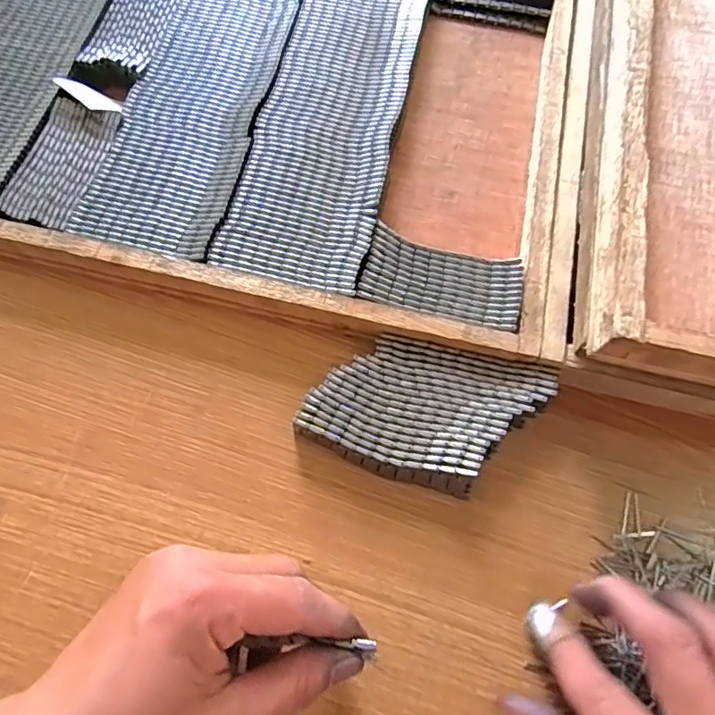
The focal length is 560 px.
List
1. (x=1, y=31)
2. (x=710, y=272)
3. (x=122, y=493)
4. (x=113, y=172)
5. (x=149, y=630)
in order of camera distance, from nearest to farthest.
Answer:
(x=149, y=630) → (x=710, y=272) → (x=122, y=493) → (x=113, y=172) → (x=1, y=31)

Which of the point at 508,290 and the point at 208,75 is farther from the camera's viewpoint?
the point at 208,75

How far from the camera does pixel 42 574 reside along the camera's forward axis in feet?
0.879

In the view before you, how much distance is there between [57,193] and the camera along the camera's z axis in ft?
1.002

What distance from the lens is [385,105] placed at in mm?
328

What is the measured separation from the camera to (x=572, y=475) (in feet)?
0.954

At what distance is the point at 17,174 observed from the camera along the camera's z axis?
0.306 metres

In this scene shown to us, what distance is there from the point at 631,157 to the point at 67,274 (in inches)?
11.76

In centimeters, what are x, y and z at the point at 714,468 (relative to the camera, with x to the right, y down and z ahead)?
(17.8, 5.4, 29.6)

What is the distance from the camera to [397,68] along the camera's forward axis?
13.32 inches

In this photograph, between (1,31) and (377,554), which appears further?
(1,31)

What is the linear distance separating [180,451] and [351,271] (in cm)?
12.9

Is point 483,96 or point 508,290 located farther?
point 483,96

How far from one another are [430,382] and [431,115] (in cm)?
18.1

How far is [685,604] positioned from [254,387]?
210 millimetres

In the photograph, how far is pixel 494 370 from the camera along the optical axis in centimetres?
28.7

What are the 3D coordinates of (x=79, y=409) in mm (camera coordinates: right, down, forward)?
(-149, 27, 295)

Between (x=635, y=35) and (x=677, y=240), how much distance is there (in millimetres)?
108

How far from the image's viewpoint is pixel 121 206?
302 mm

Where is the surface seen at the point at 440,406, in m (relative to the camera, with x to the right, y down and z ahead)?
(0.040, 0.023, 0.281)

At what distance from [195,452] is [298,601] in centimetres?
10.7

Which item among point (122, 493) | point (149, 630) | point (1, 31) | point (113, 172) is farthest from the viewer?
point (1, 31)

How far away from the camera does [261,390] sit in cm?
29.9
